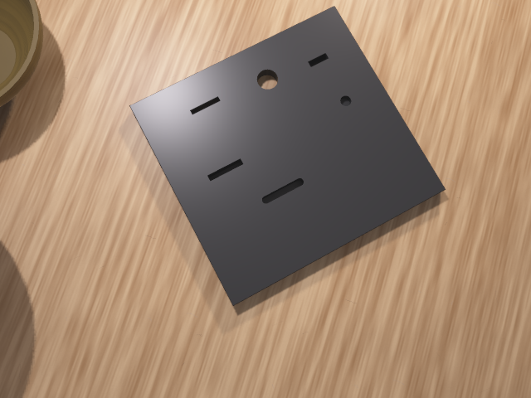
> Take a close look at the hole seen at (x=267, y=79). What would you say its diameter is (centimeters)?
1.6 cm.
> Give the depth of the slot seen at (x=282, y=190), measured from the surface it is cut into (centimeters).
0.8 cm.
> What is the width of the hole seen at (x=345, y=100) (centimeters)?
0.8 cm.
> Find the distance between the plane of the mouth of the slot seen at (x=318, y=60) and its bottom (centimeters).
0.9 cm.
